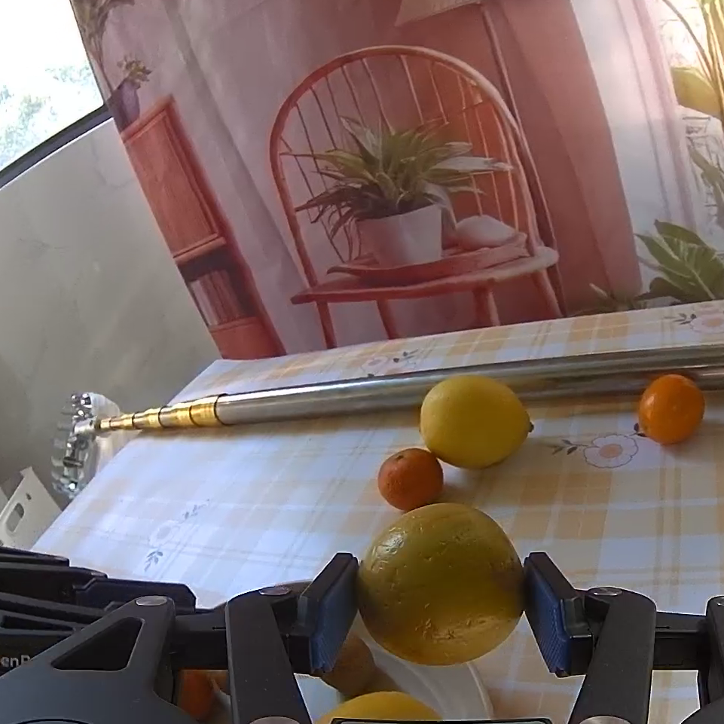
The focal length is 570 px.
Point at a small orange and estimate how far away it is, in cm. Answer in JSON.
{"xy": [670, 405], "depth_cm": 29.0}
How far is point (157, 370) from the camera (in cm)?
134.1
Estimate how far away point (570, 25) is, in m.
0.53
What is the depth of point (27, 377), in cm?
118.4
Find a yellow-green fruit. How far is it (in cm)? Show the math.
Pixel: (439, 578)
Edges: (358, 584), (522, 584)
Span in pixels = 522 - 358 = 164 px
Physical span ~ 3.8 cm
Depth = focal length * physical span / span in pixels = 570 * 3.8 / 164 = 13.2 cm
